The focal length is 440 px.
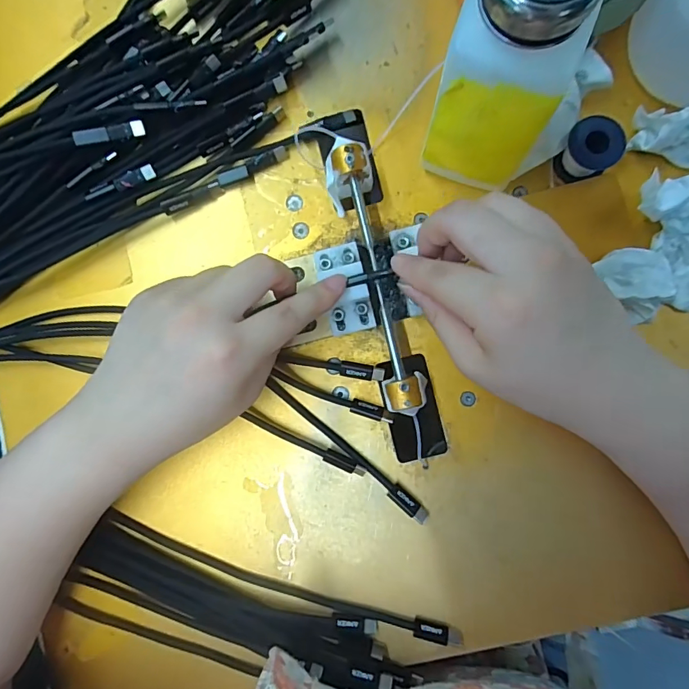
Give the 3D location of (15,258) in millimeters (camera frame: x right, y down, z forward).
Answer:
(-205, -54, 277)

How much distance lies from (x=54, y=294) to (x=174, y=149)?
0.121 m

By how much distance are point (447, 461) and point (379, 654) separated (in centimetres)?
11.5

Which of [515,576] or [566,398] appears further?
[515,576]

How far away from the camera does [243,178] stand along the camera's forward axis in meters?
0.276

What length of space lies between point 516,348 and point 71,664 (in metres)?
0.317

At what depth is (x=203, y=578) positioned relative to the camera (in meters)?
0.268

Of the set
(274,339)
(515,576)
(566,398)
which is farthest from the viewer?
(515,576)

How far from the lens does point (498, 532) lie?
25.7 cm

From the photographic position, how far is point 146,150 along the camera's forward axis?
264 millimetres

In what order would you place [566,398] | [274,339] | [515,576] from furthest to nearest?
[515,576] → [274,339] → [566,398]

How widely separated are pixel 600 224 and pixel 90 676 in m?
0.403

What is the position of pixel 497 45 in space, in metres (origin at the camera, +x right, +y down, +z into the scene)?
(0.058, -0.113, 0.168)

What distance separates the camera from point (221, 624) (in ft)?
0.869

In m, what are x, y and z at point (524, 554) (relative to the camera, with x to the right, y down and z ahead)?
(0.103, 0.121, 0.255)

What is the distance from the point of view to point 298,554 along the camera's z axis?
26.2 cm

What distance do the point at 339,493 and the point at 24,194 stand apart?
0.262 metres

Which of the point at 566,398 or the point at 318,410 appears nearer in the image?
the point at 566,398

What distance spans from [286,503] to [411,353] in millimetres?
117

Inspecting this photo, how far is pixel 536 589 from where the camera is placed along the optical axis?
0.254 meters

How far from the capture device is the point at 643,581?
0.793ft

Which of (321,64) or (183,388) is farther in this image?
(321,64)

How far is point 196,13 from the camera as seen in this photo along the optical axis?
0.282 meters
